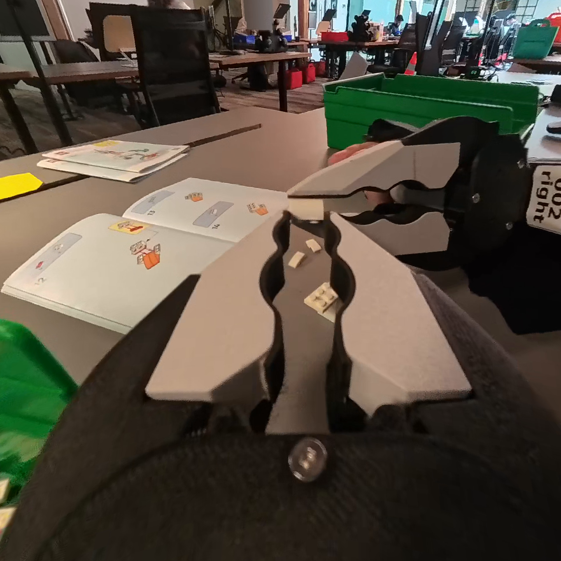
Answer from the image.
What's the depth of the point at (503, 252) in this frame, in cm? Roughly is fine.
Somewhere near 24cm.
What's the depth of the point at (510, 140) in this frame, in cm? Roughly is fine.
Somewhere near 17cm.
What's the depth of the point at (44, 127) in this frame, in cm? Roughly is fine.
Somewhere near 352cm.
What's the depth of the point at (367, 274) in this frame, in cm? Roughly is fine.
Somewhere near 9cm.
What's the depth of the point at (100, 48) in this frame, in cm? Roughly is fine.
Somewhere near 213cm.
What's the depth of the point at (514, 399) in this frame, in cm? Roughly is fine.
Somewhere near 6cm.
